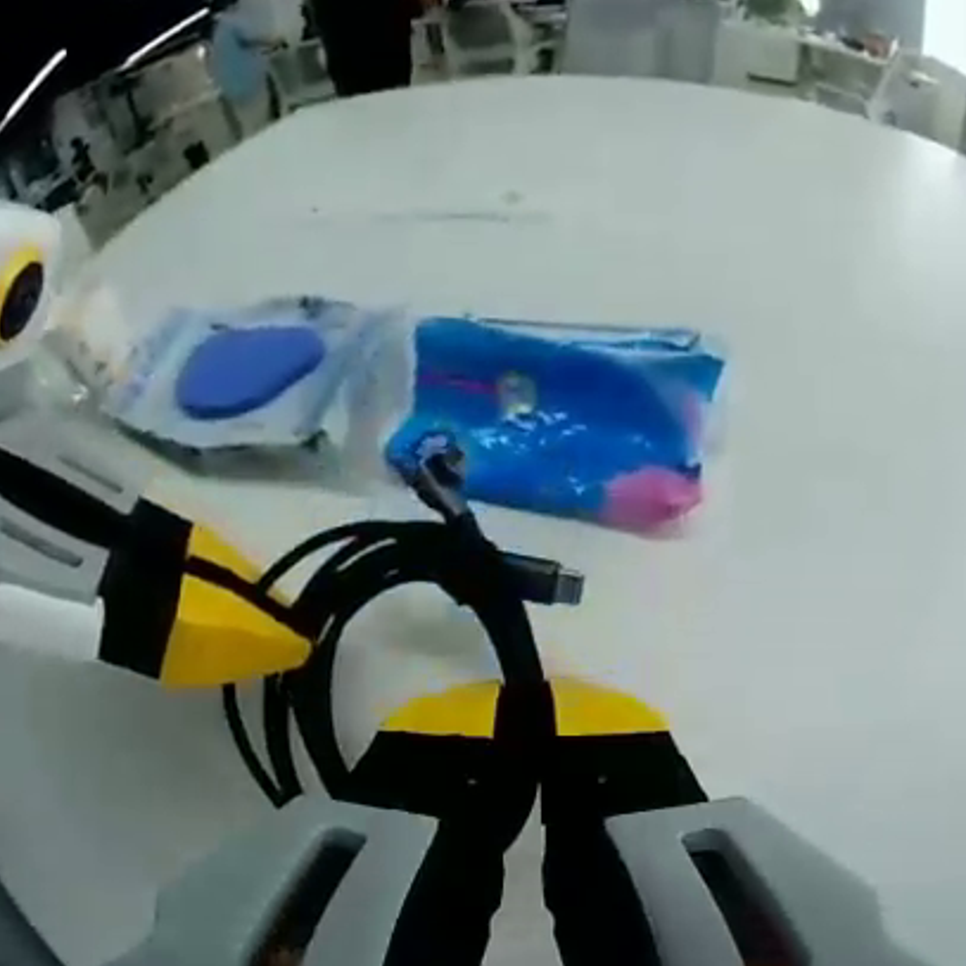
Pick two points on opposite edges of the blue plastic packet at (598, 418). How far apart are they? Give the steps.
True span ≈ 12.2 cm
Opposite edges: (415, 386), (702, 437)
Span in the image = sqrt((702 - 415)^2 + (437 - 386)^2) = 291 px
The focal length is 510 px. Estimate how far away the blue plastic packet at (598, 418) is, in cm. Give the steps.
Depth = focal length * true span / span in the image = 510 * 12.2 / 291 = 21.4 cm
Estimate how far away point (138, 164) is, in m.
3.021
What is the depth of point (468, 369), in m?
0.212
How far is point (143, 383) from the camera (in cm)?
27.1
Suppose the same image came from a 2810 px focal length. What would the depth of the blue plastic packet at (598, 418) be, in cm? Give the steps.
Depth = focal length * true span / span in the image = 2810 * 12.2 / 291 = 117.8 cm
